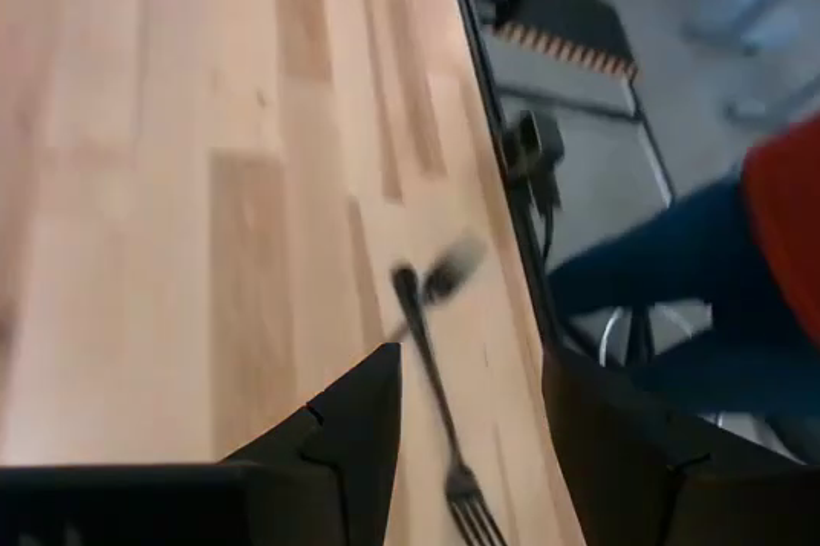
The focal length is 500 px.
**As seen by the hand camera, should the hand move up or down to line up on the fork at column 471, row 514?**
down

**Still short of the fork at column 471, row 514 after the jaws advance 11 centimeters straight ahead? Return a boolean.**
true

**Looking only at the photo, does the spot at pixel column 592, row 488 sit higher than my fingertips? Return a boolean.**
false

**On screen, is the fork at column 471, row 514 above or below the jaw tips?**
below

